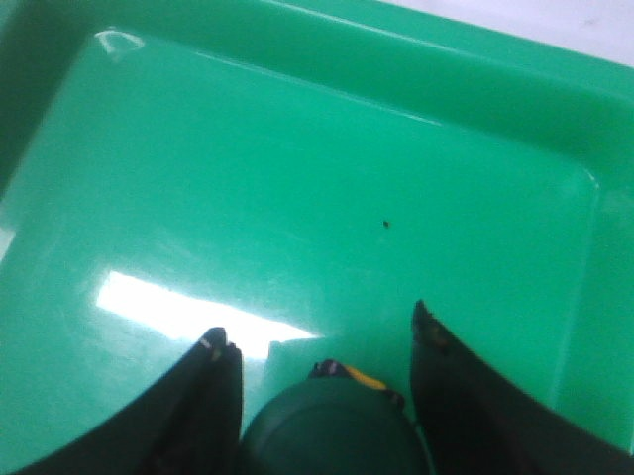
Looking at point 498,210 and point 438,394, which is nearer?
point 438,394

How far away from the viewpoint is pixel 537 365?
6.69 inches

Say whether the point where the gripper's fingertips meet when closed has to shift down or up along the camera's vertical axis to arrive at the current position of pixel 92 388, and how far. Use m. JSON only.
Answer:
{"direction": "down", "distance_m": 0.025}

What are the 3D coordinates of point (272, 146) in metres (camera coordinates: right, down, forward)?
(-0.017, -0.032, 0.196)

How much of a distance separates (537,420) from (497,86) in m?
0.14

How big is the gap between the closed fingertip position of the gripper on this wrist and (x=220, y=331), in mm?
26

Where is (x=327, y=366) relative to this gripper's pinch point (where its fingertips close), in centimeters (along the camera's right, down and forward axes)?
(0.1, 1.0, 3.0)

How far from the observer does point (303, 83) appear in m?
0.20

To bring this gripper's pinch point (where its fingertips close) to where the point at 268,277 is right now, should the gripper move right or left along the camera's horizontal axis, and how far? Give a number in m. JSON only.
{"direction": "left", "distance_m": 0.020}

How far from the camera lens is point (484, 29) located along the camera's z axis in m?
0.17

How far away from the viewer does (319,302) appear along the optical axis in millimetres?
179

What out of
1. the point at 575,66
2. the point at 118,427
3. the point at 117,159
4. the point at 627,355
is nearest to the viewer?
the point at 118,427

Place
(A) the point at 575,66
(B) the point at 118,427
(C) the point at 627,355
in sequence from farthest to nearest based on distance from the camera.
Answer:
(A) the point at 575,66 > (C) the point at 627,355 > (B) the point at 118,427

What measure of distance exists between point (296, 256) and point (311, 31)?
85 mm

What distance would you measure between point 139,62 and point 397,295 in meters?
0.14

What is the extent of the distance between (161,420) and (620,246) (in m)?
0.16

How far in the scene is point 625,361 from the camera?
0.479 feet

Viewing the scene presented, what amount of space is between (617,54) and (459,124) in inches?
3.02

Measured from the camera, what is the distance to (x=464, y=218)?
186mm

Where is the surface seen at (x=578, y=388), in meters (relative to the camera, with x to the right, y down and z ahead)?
(0.085, 0.052, 0.158)

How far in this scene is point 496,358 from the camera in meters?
0.17

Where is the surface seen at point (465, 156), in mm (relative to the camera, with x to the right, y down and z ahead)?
(60, -27, 193)

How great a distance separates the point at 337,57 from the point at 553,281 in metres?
0.12

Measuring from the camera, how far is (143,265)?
0.18 meters

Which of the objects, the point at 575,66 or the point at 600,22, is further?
the point at 600,22

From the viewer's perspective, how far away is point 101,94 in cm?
20.4

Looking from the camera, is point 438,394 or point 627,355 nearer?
point 438,394
